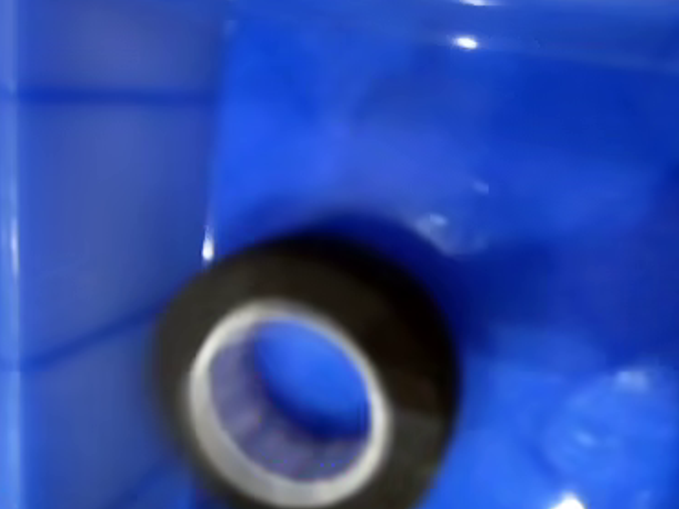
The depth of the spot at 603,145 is 11.3 centimeters.
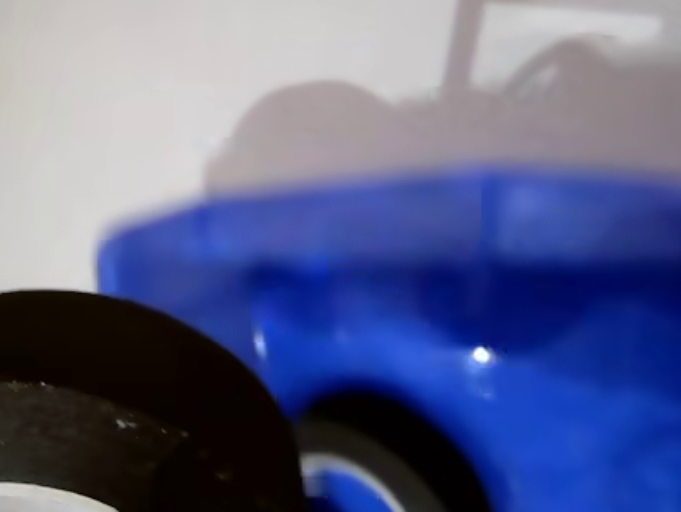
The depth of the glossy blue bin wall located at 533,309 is 15.0 centimeters.
